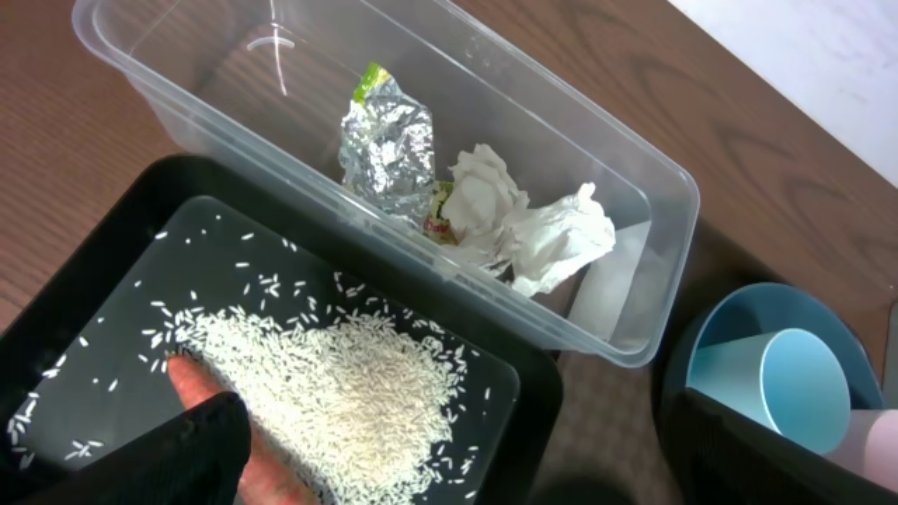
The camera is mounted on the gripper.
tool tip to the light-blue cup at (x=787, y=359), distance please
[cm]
31.4
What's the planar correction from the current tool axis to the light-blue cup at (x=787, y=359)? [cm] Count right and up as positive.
[22.8, -12.7]
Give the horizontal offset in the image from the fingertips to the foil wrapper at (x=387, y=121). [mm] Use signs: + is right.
-40
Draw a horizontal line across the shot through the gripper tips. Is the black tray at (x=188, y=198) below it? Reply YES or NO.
NO
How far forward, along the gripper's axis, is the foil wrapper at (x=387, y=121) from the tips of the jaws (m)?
0.221
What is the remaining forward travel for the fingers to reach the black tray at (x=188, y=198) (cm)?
18.6
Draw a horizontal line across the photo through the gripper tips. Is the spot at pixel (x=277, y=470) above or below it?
below
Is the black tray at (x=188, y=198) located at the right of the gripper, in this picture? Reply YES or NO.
NO
